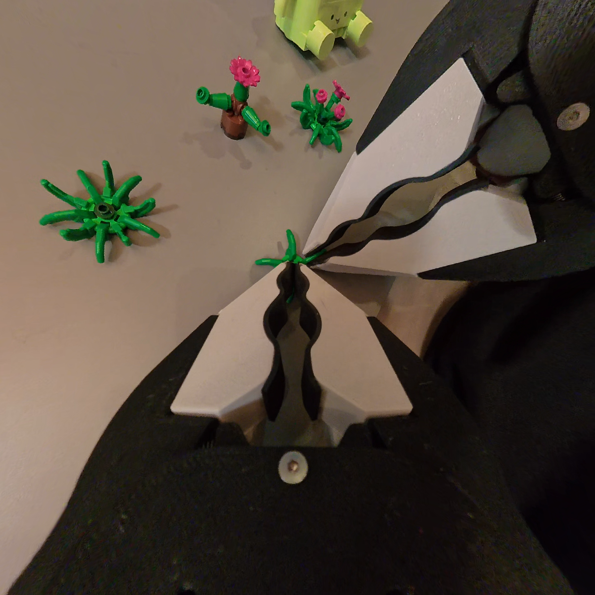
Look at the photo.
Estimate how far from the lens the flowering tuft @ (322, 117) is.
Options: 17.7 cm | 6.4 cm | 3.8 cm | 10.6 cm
17.7 cm
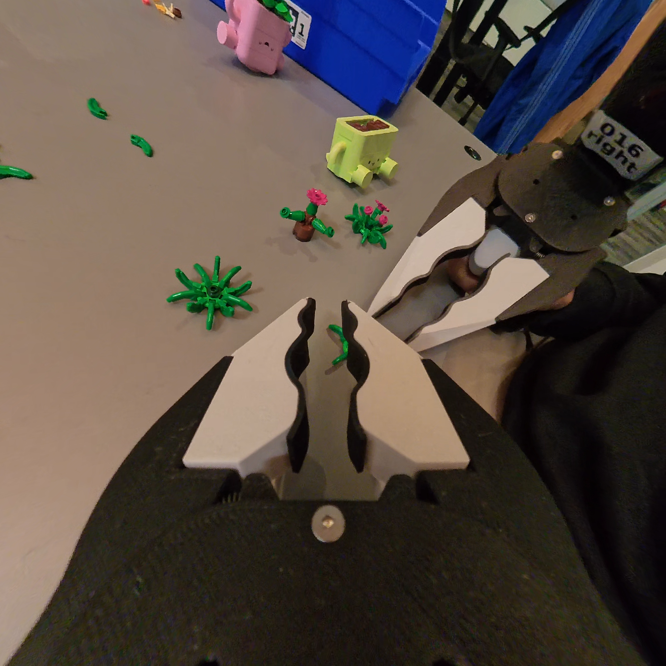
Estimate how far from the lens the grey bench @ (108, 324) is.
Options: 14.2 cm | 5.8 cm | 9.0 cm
14.2 cm
